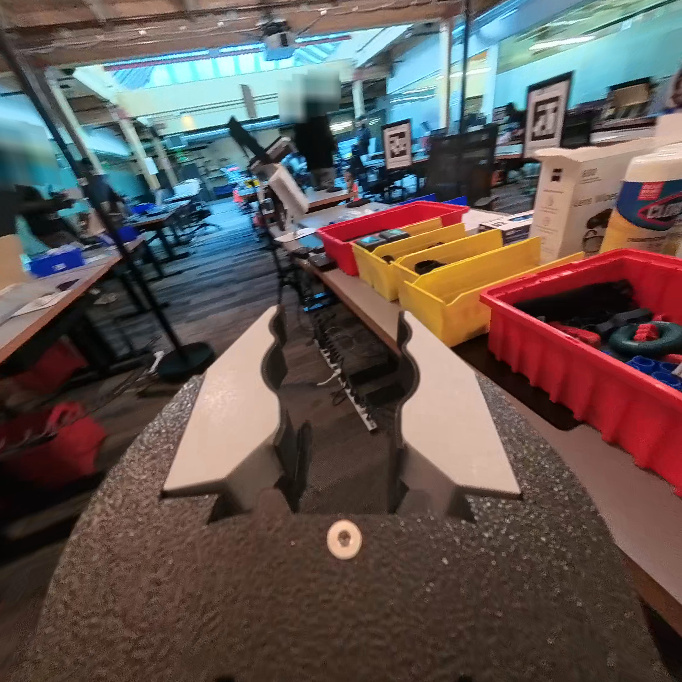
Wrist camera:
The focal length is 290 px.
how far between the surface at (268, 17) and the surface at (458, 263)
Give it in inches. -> It's about 266.9 in.
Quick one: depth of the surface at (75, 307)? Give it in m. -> The depth is 1.483 m.
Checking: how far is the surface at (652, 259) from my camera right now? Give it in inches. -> It's roughly 16.9 in from the lens.
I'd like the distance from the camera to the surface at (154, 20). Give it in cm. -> It's 441.3 cm away.
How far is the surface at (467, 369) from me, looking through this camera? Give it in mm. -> I'd estimate 95 mm.
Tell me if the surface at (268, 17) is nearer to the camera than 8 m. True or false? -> True.
